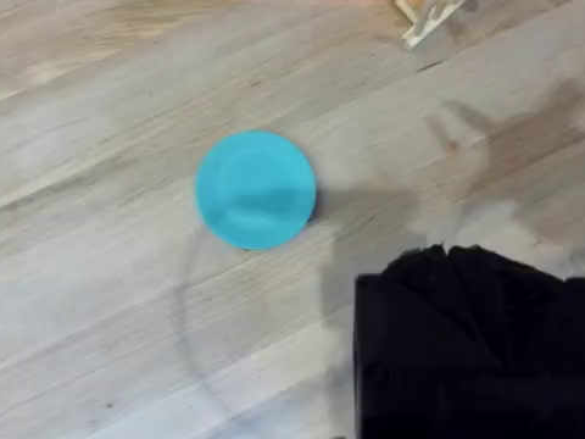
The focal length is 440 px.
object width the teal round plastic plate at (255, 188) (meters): 0.114
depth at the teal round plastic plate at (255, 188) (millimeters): 429
